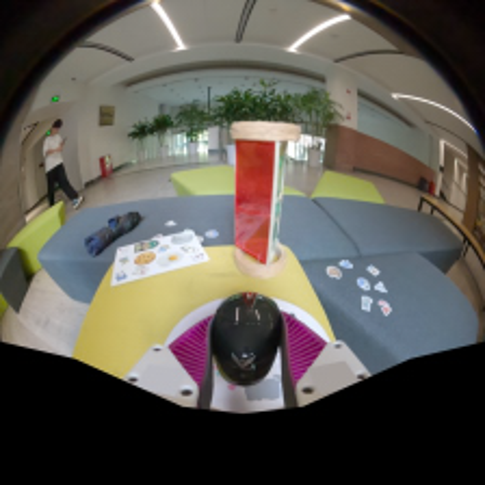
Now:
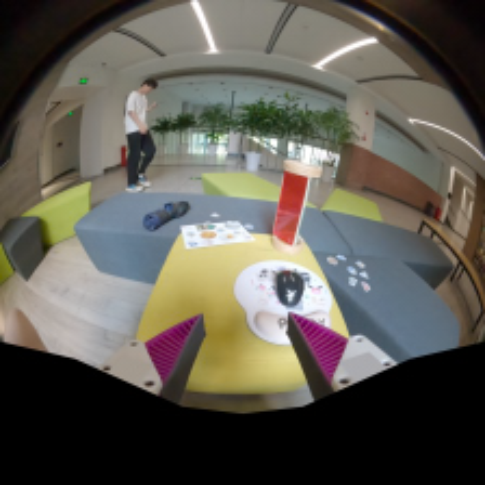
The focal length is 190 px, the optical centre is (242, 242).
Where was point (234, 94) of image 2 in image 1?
[210, 89]
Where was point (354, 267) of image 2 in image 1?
[365, 278]
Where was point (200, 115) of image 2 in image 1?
[176, 115]
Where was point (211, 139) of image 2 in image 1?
[190, 138]
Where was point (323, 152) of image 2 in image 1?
[308, 137]
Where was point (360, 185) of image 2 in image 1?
[350, 166]
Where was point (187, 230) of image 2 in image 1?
[122, 254]
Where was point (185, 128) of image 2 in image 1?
[163, 130]
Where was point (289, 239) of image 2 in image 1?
[259, 253]
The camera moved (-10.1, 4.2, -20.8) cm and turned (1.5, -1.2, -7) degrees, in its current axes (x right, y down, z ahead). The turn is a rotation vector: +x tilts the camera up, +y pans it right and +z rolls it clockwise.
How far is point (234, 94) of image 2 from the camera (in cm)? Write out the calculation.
Same point in image 1: (210, 89)
Lens distortion: too large to triangulate
Depth ~ 489.4 cm
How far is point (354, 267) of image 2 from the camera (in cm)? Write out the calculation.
Same point in image 1: (365, 278)
Lens distortion: too large to triangulate
Depth ~ 58.4 cm
